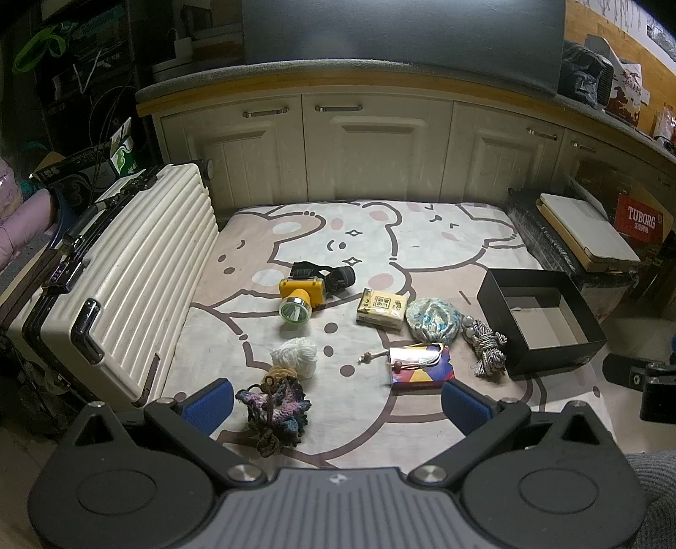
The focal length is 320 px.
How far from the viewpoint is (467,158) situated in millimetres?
582

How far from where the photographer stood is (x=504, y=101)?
456 millimetres

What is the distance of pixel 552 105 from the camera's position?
16.72 inches

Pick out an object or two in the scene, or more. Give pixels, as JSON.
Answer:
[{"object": "colourful box", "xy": [423, 372]}, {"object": "blue patterned pouch", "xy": [433, 319]}, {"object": "empty black box", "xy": [541, 319]}, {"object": "bear-print mat", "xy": [380, 237]}, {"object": "yellow tissue pack", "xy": [380, 311]}, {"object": "coiled rope", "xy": [488, 344]}]
